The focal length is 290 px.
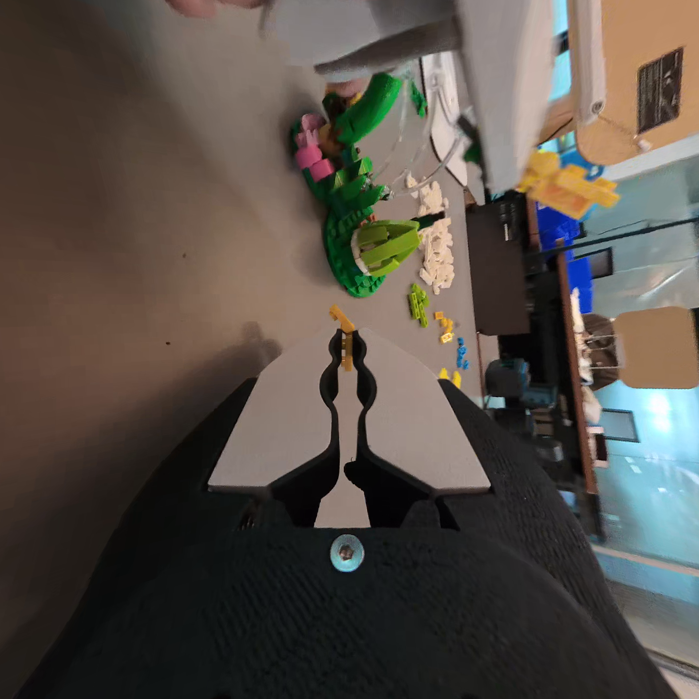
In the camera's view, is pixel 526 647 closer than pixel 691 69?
Yes

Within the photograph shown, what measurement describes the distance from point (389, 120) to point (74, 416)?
31.3 centimetres

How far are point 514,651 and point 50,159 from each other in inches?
5.91

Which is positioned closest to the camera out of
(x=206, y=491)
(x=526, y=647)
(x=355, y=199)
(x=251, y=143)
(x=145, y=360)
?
(x=526, y=647)

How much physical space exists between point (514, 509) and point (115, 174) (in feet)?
0.480

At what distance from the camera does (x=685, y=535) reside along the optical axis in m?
2.775

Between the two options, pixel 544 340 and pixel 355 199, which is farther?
pixel 544 340

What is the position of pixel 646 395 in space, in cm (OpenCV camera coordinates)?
(297.3, 45.8, 293.7)

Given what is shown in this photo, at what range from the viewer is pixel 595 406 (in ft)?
4.906

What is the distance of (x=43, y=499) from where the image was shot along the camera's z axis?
0.253 ft

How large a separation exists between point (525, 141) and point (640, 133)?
1.595 ft

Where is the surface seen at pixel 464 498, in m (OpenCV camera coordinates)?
(0.025, 0.032, 0.062)

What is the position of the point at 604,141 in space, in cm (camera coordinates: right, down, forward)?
(32.5, -26.5, 37.3)

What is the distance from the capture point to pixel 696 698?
259.9 centimetres

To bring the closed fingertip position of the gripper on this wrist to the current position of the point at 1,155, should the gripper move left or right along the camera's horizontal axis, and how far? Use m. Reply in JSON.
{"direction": "left", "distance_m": 0.089}

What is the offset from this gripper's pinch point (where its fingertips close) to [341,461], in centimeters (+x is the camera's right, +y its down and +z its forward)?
(-0.4, 7.5, 3.1)

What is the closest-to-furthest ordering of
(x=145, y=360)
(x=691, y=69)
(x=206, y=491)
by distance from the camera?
1. (x=206, y=491)
2. (x=145, y=360)
3. (x=691, y=69)

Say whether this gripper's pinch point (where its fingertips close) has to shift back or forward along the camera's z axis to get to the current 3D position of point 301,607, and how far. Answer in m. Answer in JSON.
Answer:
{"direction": "back", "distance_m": 0.101}

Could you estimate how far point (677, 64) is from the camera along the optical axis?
327mm

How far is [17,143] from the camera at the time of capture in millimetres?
79

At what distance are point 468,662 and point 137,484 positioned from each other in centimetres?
10.0

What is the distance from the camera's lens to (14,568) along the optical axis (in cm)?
7.2

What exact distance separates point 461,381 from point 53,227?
37.5 cm

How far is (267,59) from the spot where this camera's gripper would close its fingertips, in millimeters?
150

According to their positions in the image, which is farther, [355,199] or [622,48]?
[622,48]

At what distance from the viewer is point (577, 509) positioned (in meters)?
3.443

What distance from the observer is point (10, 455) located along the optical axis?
0.073m
